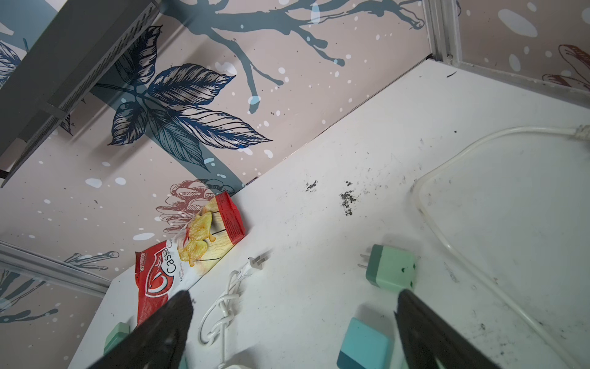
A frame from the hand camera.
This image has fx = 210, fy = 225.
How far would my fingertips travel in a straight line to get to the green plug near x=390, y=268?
approx. 17.3 cm
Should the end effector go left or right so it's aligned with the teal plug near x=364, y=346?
right
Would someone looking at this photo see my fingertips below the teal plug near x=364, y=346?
no
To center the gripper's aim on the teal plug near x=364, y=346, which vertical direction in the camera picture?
down
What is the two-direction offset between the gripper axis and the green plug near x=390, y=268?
right 10.7 cm and down 9.4 cm
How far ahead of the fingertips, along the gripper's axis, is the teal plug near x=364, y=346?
approx. 4.8 cm
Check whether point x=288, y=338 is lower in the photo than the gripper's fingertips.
yes
